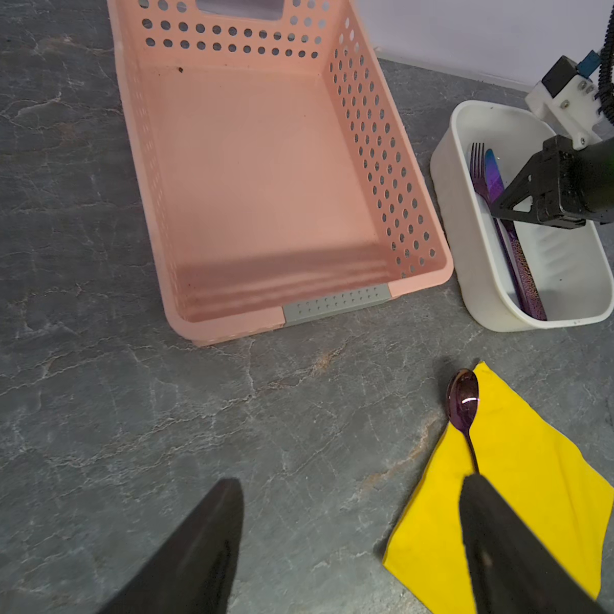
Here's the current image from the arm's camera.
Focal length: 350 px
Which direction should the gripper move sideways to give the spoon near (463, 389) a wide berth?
Left
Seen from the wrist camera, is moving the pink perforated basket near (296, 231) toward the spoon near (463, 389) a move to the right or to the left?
Right
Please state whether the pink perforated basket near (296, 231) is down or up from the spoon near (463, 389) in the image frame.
Up
